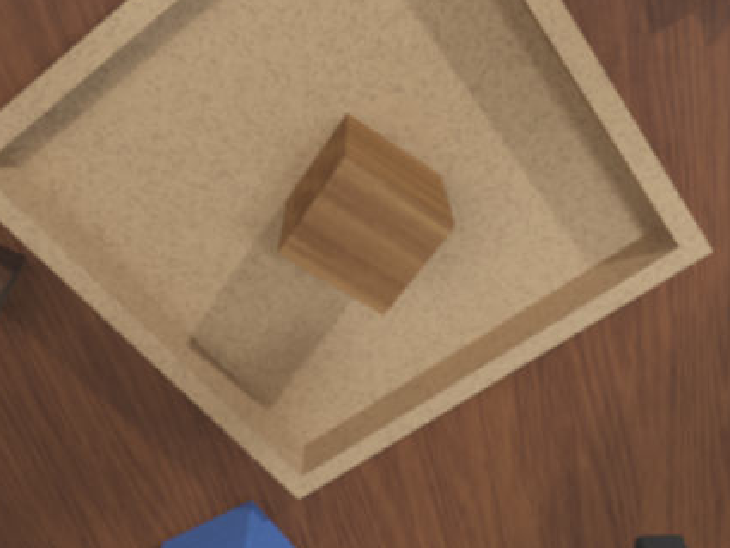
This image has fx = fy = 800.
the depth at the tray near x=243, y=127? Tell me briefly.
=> It's about 9.6 inches away.
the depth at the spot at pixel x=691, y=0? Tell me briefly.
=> It's about 9.1 inches away.
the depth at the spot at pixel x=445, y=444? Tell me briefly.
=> It's about 12.0 inches away.
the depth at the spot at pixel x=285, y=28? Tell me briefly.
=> It's about 9.1 inches away.
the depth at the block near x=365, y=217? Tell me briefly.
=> It's about 8.5 inches away.
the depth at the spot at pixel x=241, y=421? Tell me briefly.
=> It's about 10.8 inches away.
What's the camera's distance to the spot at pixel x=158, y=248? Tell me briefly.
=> The spot at pixel x=158, y=248 sits about 10.3 inches away.
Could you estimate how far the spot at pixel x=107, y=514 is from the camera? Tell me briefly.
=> Maybe 12.6 inches.
